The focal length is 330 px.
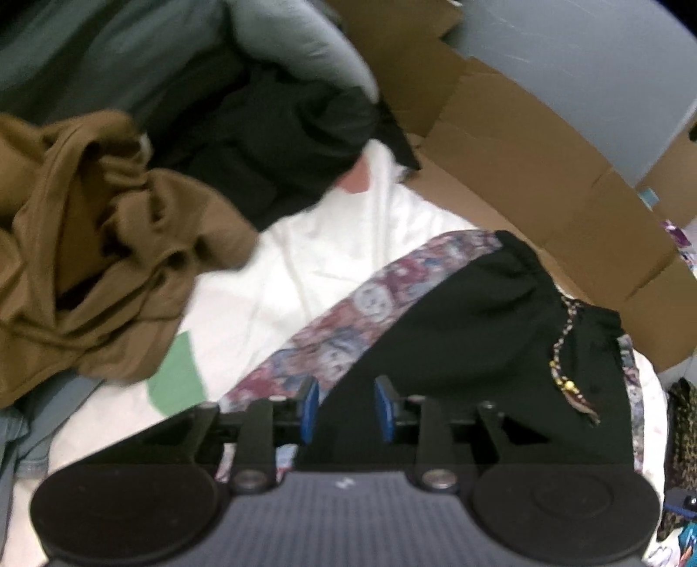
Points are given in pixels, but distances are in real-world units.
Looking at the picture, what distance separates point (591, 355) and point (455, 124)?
0.449 metres

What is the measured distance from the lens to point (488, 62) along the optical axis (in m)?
0.390

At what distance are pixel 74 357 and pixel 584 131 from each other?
717mm

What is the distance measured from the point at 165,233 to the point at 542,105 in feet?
1.858

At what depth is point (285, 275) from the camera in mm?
290

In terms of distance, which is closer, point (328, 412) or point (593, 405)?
point (328, 412)

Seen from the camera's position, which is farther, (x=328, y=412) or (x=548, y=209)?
(x=548, y=209)

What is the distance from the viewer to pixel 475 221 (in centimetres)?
50.4

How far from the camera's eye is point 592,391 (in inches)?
13.55

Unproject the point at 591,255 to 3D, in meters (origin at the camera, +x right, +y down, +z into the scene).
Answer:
(0.464, -0.097, 0.474)

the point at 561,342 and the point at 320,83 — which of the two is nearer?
the point at 320,83

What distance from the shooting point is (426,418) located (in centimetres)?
9.1

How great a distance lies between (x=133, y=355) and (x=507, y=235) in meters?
0.456

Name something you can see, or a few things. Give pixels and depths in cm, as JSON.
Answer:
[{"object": "white sheet", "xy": [305, 262], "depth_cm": 29.6}, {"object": "crumpled brown garment", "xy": [87, 244], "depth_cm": 15.8}, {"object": "black shorts", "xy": [471, 349], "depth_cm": 30.8}]

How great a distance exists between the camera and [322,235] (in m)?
0.314

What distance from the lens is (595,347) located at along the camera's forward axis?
37.1cm

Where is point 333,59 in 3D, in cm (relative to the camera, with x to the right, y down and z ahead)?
(-1.5, -27.8, 28.3)

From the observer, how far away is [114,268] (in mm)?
187
